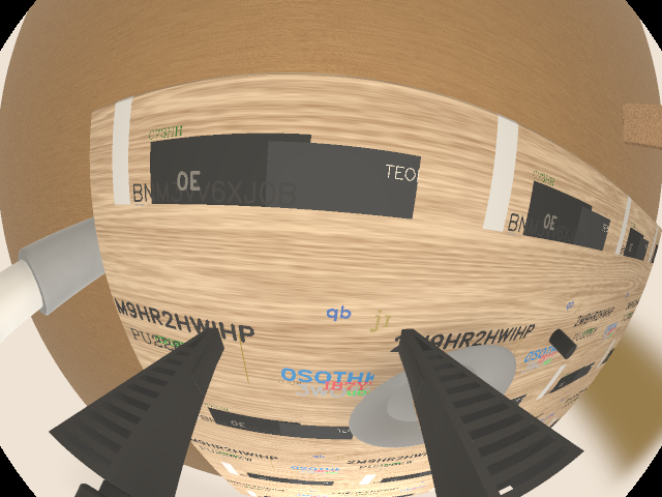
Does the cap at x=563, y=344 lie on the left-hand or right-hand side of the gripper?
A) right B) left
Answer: A)
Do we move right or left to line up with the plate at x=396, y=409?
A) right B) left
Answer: A)
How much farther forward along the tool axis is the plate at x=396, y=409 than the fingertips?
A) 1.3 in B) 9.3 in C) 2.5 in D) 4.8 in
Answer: A)
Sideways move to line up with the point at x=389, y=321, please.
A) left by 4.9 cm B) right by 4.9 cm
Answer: B)
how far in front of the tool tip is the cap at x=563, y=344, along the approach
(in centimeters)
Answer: 1.5 cm
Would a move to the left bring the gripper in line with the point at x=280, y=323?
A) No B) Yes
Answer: B)
